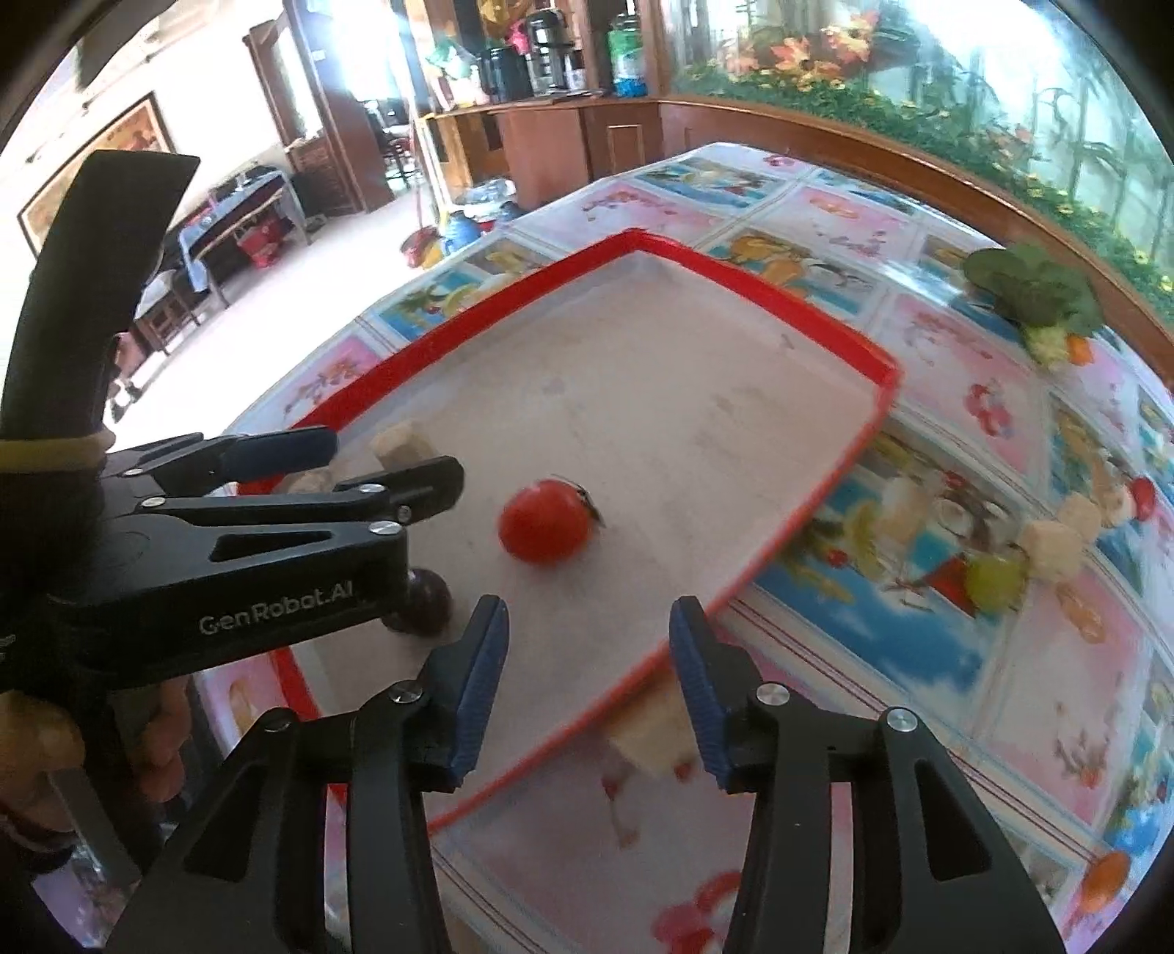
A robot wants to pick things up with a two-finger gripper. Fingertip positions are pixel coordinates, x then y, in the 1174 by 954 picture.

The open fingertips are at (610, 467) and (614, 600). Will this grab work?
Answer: No

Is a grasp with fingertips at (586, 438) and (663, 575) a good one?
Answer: No

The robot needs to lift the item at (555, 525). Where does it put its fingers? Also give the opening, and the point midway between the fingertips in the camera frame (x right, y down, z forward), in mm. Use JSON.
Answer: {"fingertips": [[519, 470], [597, 612]], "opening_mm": 71, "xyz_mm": [-11, 17, 174]}

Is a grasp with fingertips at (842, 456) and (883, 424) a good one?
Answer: No

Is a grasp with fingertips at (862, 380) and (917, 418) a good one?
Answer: No

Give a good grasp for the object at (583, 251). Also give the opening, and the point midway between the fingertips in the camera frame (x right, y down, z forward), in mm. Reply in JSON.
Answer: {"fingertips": [[787, 443], [891, 509]], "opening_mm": 55, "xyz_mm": [110, -6, 171]}

